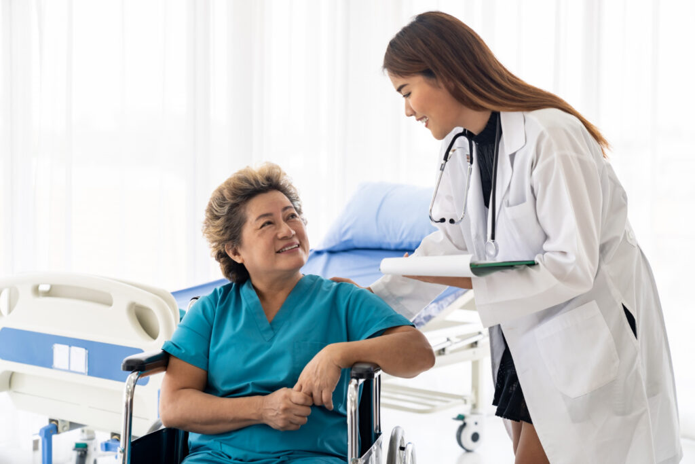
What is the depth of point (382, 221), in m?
4.84
